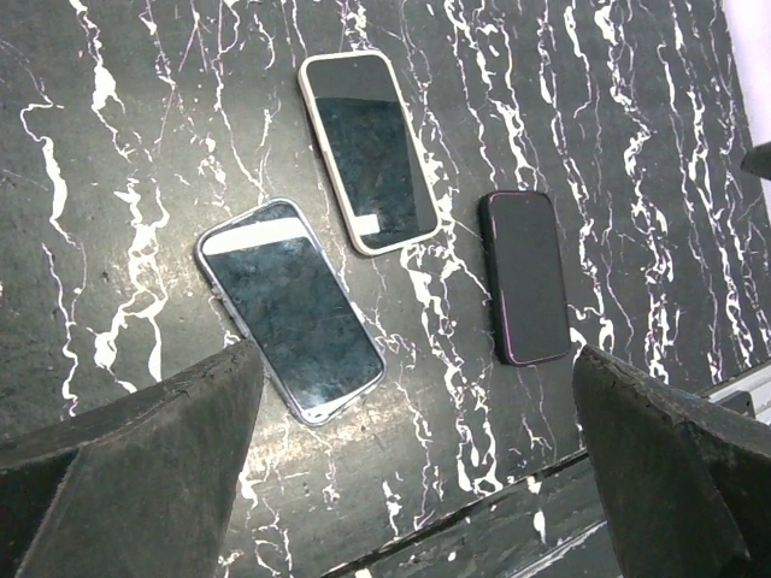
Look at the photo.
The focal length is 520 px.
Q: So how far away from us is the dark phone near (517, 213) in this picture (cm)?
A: 46.2 cm.
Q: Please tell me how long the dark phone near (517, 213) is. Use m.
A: 0.152 m.
